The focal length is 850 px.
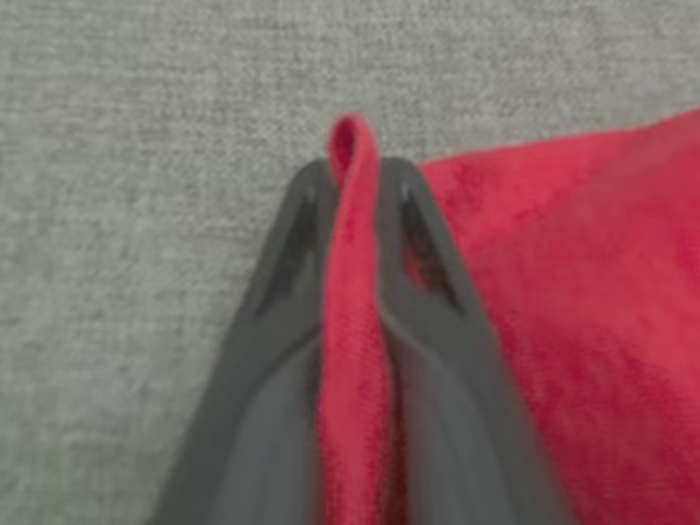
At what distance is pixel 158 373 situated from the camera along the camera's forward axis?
3.28 inches

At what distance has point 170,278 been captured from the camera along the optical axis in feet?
0.288

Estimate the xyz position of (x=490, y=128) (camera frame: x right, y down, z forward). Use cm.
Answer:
(1.7, -1.6, 10.1)

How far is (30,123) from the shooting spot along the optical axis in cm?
9.6

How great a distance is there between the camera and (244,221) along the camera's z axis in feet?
0.300

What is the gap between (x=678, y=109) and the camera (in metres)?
0.104

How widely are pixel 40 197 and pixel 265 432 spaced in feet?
0.129

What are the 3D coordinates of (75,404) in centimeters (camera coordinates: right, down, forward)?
(-2.5, 1.3, 8.2)

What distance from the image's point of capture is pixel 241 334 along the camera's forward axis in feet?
0.260

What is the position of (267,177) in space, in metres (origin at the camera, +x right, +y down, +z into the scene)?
(-0.009, -0.010, 0.094)

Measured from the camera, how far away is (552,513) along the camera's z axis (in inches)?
2.60

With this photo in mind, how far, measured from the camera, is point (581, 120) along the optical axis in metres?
0.102

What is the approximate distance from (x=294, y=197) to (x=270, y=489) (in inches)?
1.29

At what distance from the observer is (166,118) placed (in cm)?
9.7
